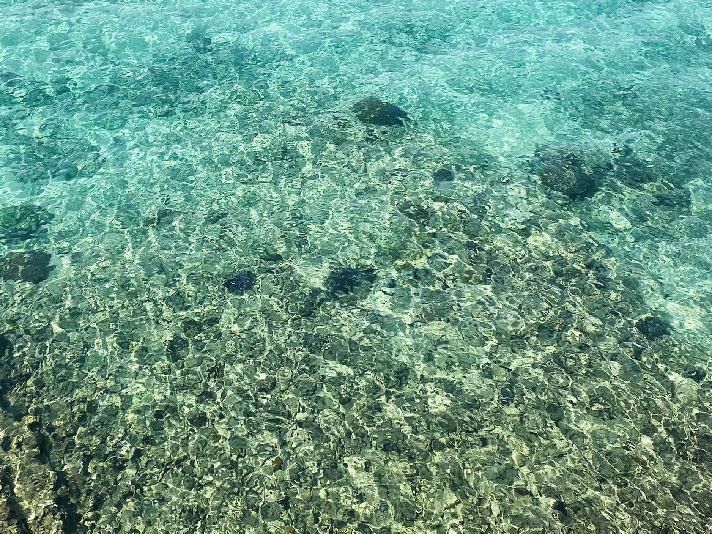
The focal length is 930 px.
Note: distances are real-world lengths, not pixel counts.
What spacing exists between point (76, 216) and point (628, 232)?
752 cm

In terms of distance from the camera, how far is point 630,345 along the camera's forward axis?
11.1 metres

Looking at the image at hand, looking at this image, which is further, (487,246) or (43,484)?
(487,246)

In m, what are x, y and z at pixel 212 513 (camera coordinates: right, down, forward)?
(-1.41, 2.38, 9.28)

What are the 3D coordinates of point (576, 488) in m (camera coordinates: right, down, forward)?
(2.15, 2.15, 9.64)

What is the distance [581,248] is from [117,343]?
19.7 feet

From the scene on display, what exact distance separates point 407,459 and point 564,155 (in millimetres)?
6045

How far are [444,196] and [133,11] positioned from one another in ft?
24.9

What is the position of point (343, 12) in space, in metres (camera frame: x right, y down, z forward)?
(-0.23, -4.77, 17.06)

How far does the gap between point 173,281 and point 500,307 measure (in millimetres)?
4082

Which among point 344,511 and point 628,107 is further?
point 628,107

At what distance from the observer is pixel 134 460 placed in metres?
9.69

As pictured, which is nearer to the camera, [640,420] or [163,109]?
[640,420]

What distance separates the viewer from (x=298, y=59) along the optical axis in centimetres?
1591

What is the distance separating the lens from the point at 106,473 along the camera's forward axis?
954 centimetres

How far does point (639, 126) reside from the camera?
14.6 m

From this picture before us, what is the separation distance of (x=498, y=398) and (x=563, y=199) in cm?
379

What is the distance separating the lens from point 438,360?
10.9 meters

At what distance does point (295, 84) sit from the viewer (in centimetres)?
1536

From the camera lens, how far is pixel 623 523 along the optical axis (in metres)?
9.35

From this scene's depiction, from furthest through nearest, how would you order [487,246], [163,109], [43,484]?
1. [163,109]
2. [487,246]
3. [43,484]

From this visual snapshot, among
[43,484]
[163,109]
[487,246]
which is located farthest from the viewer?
[163,109]

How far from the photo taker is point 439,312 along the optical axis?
37.6 ft
